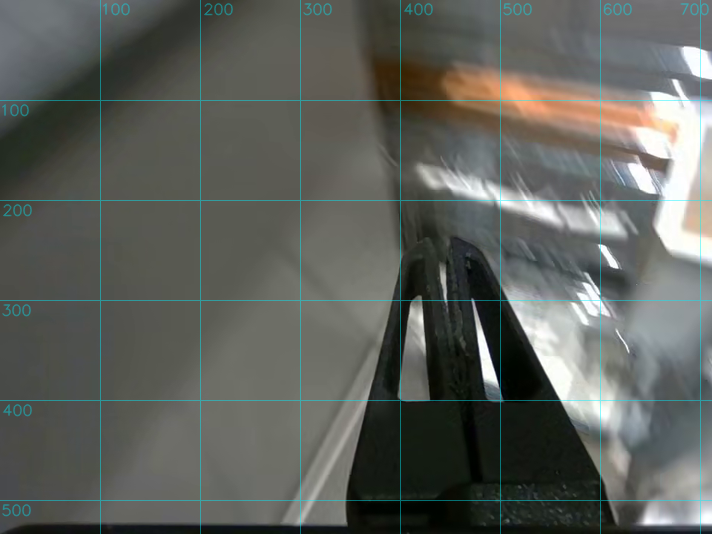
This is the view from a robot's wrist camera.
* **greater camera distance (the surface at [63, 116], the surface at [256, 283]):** The surface at [256, 283]
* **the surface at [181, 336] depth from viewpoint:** 0.244 meters
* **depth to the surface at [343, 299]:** 0.399 meters
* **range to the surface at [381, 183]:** 0.405 meters
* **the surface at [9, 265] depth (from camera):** 0.165 meters
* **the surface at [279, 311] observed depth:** 0.315 meters
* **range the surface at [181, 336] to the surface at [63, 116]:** 0.116 meters
